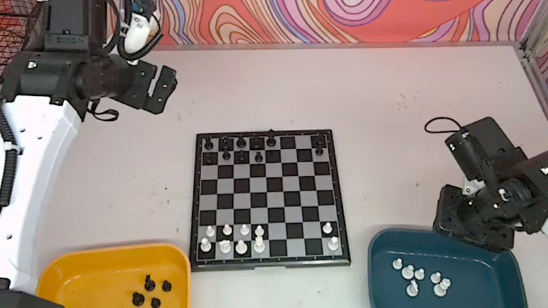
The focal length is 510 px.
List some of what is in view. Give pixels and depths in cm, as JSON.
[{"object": "black white chess board", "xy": [262, 199], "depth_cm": 95.6}]
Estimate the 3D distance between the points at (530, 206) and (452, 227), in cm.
16.6
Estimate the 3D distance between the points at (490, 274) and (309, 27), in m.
0.67
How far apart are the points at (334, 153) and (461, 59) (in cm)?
48.3
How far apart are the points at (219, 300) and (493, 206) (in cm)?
48.8
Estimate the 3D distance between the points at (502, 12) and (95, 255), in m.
1.05
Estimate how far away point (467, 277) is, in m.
0.84
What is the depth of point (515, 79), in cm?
119.5
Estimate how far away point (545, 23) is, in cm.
121.4
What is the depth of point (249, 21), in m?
1.23
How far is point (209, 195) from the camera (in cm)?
96.6
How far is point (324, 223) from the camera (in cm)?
91.7
